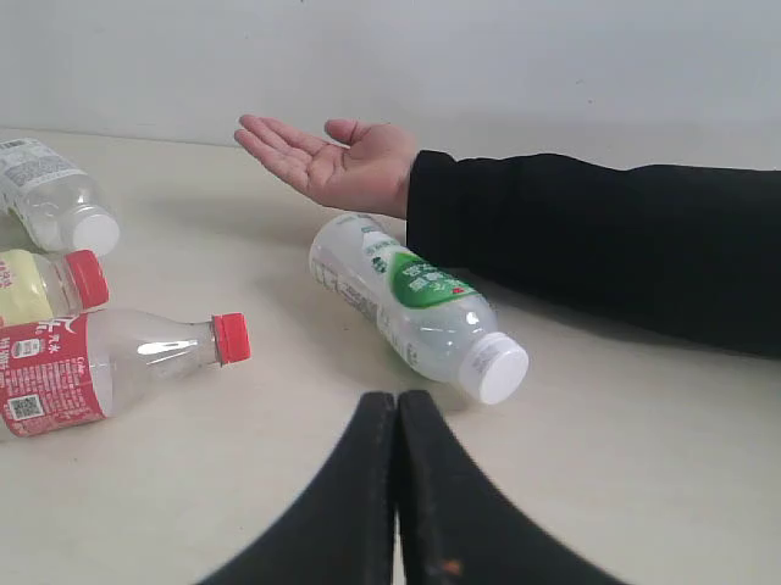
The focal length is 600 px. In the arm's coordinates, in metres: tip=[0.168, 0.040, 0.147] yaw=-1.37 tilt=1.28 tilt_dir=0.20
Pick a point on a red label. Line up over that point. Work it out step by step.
Red label: pixel (46, 393)
Going straight down, the gripper lands: below the image
Offset right in the image ≈ -0.175 m
Offset up in the image ≈ 0.140 m
Image right, in the arm's axes = (cos(yaw), sin(yaw)) = (cos(-1.37), sin(-1.37)) = (0.199, -0.980)
Image up, in the arm's axes = (-sin(yaw), cos(yaw)) = (0.980, 0.199)
Move = offset right × image right + offset up × image up = -0.175 × (0.199, -0.980) + 0.140 × (0.980, 0.199) = (0.102, 0.199) m
Goal = tip + move = (0.168, 0.040) + (0.102, 0.199) = (0.270, 0.239) m
Distance to move = √(0.102² + 0.199²) = 0.224 m
Lined up before the move (within 0.02 m)? 0.224 ≥ 0.02, so no
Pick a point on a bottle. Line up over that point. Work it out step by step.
Bottle: pixel (435, 319)
Going straight down, the gripper lands: below the image
Offset right in the image ≈ 0.032 m
Offset up in the image ≈ 0.193 m
Image right, in the arm's axes = (cos(yaw), sin(yaw)) = (cos(-1.37), sin(-1.37)) = (0.199, -0.980)
Image up, in the arm's axes = (-sin(yaw), cos(yaw)) = (0.980, 0.199)
Move = offset right × image right + offset up × image up = 0.032 × (0.199, -0.980) + 0.193 × (0.980, 0.199) = (0.196, 0.007) m
Goal = tip + move = (0.168, 0.040) + (0.196, 0.007) = (0.364, 0.047) m
Distance to move = √(0.196² + 0.007²) = 0.196 m
Lined up before the move (within 0.02 m)? 0.196 ≥ 0.02, so no
